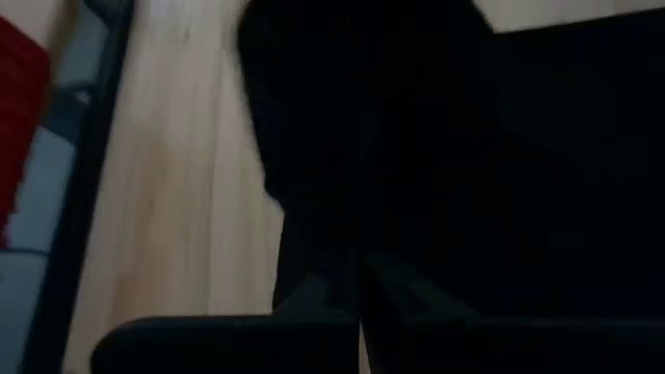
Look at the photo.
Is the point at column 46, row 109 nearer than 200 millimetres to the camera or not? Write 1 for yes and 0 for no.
0
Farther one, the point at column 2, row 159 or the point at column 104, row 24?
the point at column 104, row 24
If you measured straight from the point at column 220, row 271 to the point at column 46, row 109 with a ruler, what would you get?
about 281 millimetres
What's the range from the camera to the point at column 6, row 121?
about 320 millimetres
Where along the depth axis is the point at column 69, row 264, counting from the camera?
about 309 millimetres
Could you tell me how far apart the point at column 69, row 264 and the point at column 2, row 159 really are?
about 113 millimetres
